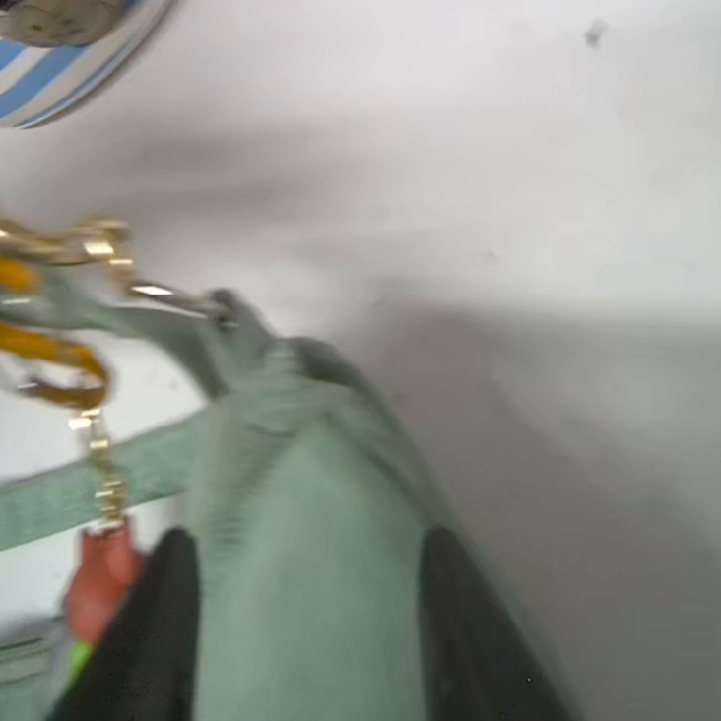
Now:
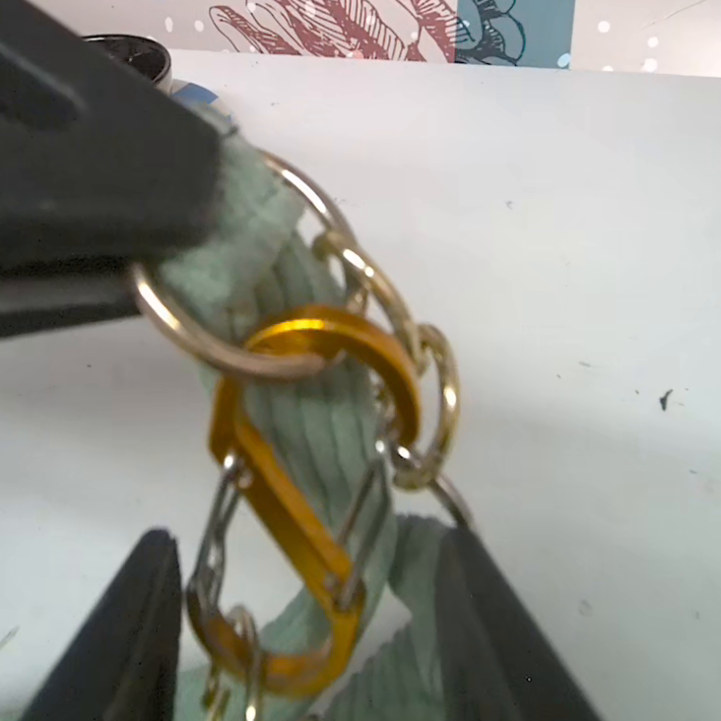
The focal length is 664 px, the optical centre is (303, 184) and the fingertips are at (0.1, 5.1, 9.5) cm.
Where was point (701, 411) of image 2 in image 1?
[635, 29]
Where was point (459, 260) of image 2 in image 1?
out of view
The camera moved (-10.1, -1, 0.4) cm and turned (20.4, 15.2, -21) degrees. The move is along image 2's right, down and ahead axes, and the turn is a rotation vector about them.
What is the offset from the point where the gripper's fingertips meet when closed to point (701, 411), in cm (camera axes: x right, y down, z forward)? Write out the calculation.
In image 1: (635, 29)
Lens distortion: small
Corrected for the turn = (635, 29) rotated by (-20.4, -15.2, 21) degrees = (429, 356)
Parallax in x = 429 − 701 = -272 px
Pixels from centre = 429 − 303 = 126 px
Depth = (focal length × move right − pixels from centre × move ahead) ÷ parallax = (664 × (-10.1) − 126 × 0.4) ÷ (-272) = (-6706.4 − 50.4) ÷ (-272) = -6756.8 ÷ (-272) = 24.8 cm
Right of the camera ≈ 14.8 cm
Down from the camera ≈ 8.0 cm
Offset = (right, down, depth) − fingertips = (14.8, 8.0, 24.8) − (0.1, 5.1, 9.5) = (14.7, 2.9, 15.3) cm
Between the fingers? no
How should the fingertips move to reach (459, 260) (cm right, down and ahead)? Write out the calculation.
In image 1: out of view, so can't triangulate
Depth ≈ 32.0 cm
Right of the camera ≈ 7.5 cm
Down from the camera ≈ 3.4 cm
Offset = (right, down, depth) − fingertips = (7.5, 3.4, 32.0) − (0.1, 5.1, 9.5) = (7.4, -1.7, 22.5) cm
Between the fingers? no
